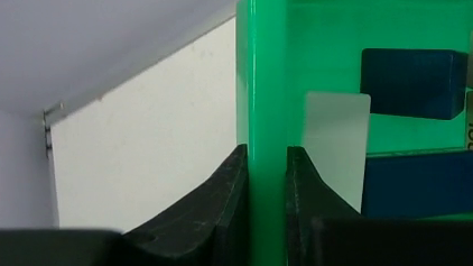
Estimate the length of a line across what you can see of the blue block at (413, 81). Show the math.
Physical size ~ 3.0 cm
Opposite edges: (411, 116), (415, 49)
Apparent size = sqrt((415 - 411)**2 + (116 - 49)**2) = 67 px
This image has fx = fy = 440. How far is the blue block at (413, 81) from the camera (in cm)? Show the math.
Distance = focal length * physical size / apparent size = 440 * 3.0 / 67 = 19.7 cm
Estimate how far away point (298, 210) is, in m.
0.089
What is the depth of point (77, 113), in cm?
59.7
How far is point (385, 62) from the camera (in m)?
0.199
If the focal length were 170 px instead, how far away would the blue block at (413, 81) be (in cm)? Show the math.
Distance = focal length * physical size / apparent size = 170 * 3.0 / 67 = 7.6 cm
